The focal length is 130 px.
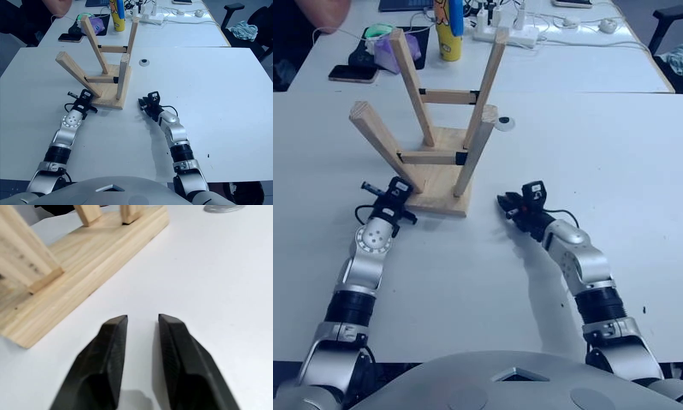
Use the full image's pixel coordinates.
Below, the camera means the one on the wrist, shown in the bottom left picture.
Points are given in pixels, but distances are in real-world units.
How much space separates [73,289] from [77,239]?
0.401 ft

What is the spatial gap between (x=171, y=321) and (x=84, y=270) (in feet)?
0.359

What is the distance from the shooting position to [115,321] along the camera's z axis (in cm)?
8.3

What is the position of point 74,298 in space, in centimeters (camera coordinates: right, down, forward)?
(-6.7, -1.6, 13.6)

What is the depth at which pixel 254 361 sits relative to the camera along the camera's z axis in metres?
0.075

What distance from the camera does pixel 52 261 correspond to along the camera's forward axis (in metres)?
0.129

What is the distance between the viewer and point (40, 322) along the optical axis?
12.0 centimetres

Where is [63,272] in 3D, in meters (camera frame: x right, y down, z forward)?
(-0.081, -0.044, 0.140)

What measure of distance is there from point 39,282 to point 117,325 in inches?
4.16

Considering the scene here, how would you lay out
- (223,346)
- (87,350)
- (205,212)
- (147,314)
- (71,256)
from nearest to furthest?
(87,350) < (223,346) < (147,314) < (71,256) < (205,212)

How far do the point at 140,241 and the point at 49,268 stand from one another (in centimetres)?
12.2

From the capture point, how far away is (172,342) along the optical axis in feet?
0.211

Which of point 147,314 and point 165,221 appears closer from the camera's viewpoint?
point 147,314

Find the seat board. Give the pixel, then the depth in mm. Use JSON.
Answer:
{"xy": [85, 261], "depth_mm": 147}

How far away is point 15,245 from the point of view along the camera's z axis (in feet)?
0.339

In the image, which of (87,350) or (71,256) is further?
(71,256)

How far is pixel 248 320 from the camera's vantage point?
0.090m

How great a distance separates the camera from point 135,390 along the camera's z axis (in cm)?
7.6
